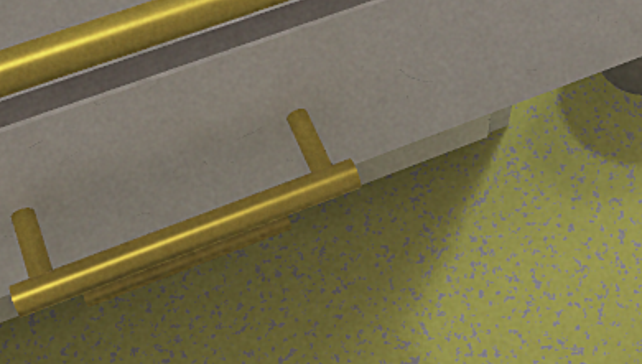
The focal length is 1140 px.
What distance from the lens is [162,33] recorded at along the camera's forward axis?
27.8 cm

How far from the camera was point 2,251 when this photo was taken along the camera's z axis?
1.339 feet

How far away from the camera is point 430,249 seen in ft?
2.351

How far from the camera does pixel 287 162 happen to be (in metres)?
0.433

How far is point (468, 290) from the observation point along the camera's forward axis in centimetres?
70.2

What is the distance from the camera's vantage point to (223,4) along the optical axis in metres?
0.279

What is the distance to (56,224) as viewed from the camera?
1.336 ft
